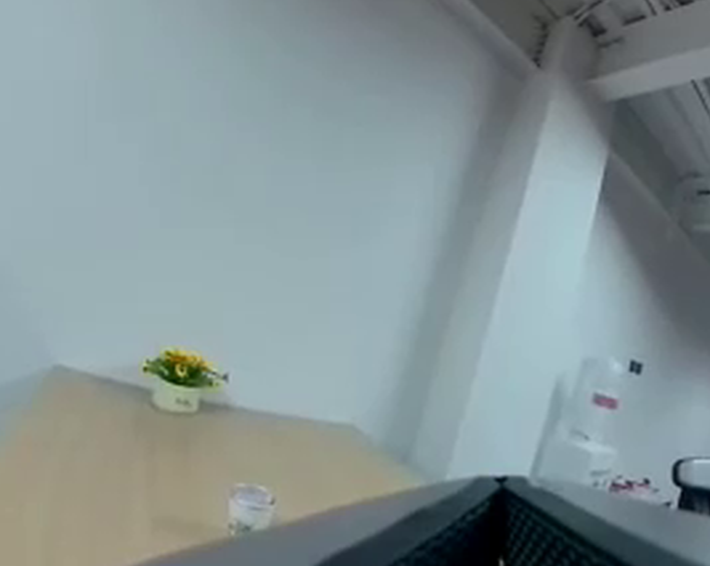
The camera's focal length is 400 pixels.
Input: Is the distance from the camera to the spot at pixel <272, 415> smaller than the distance from the camera to the spot at pixel <578, 429>? (yes/no)
Output: yes
Input: What is the distance between the spot at pixel <317, 41> and the spot at pixel <445, 383>, measured point to point (centimeters)? No need to be exact.
Output: roughly 136 cm
Input: Would you say the spot at pixel <445, 383> sits under 400 cm away from the camera? (yes/no)
Output: yes
Input: How far away does the spot at pixel <690, 240> sit from the point where this was shot (centimeters)? No need to be exact.
Output: roughly 271 cm
Input: How far back from the lens is the spot at pixel <152, 301> (centimeters)? No need to be exact.
Output: roughly 121 cm
Input: Which one is deeper in the image, the spot at pixel <594, 304> or the spot at pixel <317, 41>?
Output: the spot at pixel <594, 304>
Input: How far apart, point to point, are the spot at pixel <690, 240> and the spot at pixel <272, 415> (centimeters)? No need to be exact.
Output: roughly 357 cm
